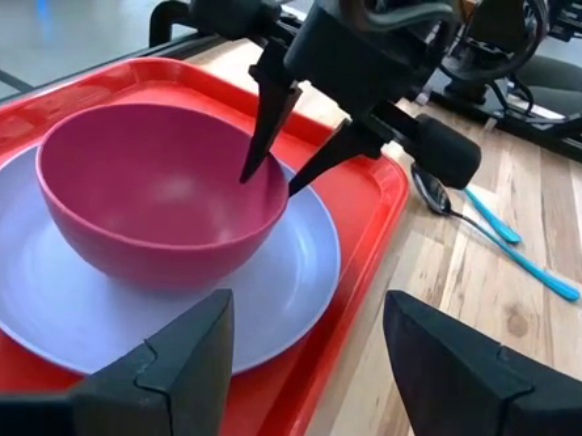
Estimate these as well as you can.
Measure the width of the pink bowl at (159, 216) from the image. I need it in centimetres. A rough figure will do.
About 14 centimetres, judging by the image.

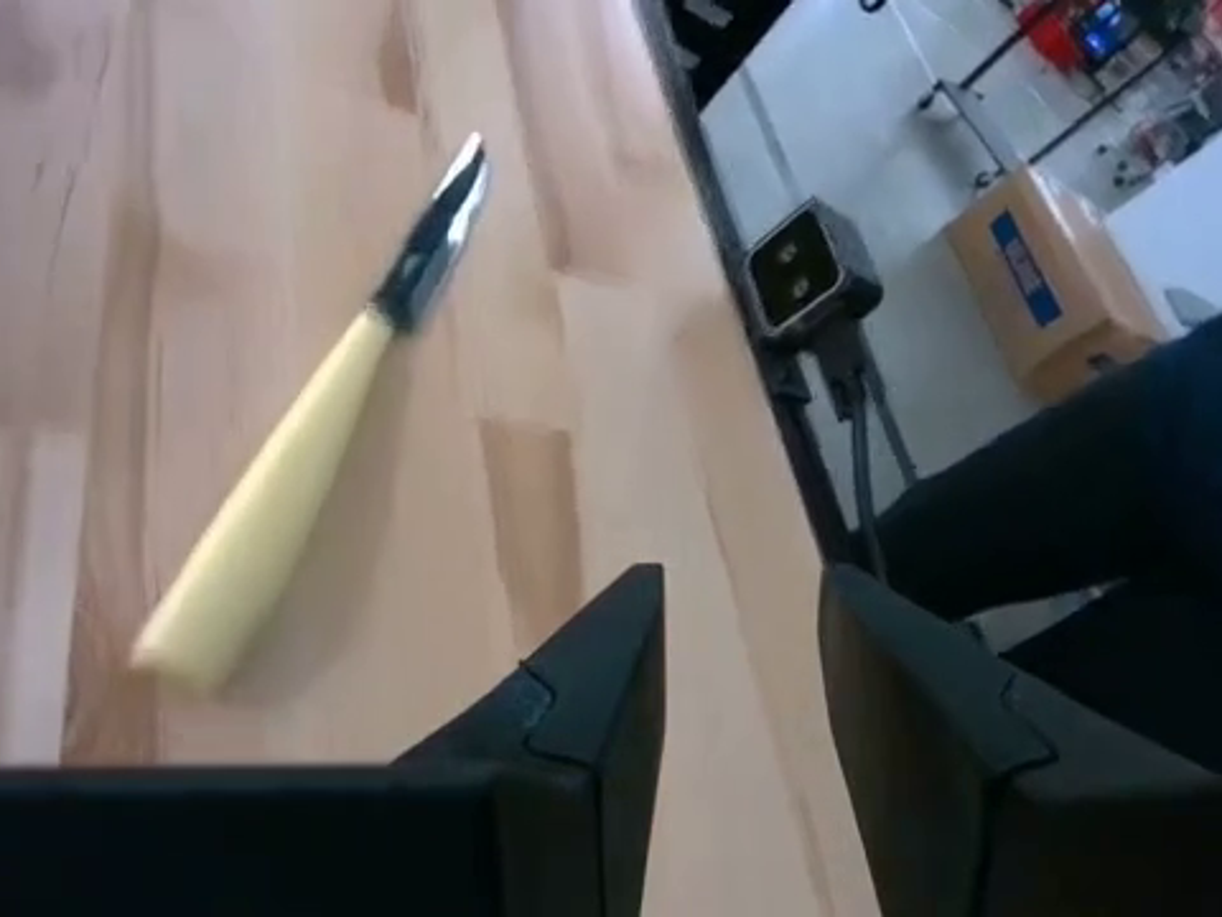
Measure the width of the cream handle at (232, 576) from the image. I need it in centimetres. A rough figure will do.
About 2 centimetres, judging by the image.

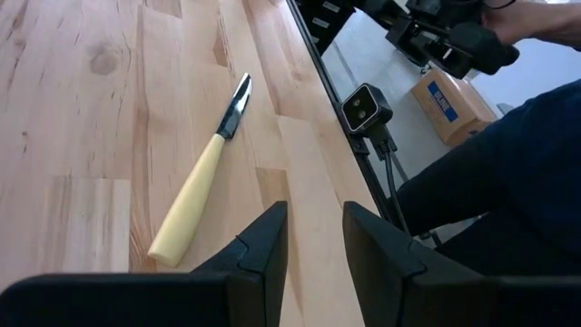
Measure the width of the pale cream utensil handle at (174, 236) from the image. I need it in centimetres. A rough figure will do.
About 2 centimetres, judging by the image.

